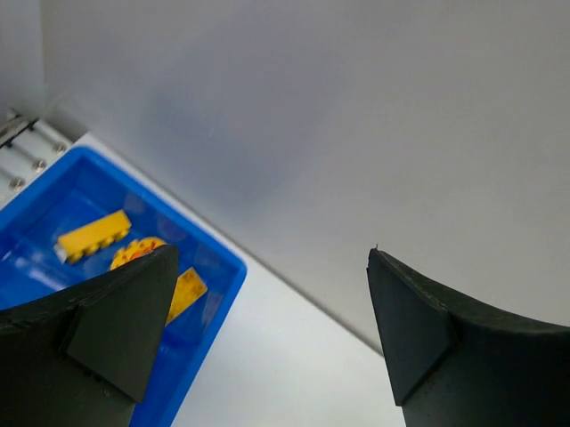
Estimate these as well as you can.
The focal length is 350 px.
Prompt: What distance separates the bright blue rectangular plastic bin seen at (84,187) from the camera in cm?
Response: ~35.0 cm

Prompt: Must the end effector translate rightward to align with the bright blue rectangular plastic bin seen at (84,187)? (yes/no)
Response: no

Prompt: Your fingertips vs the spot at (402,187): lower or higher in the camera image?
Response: lower

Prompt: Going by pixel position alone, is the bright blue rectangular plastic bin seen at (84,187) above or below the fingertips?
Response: above

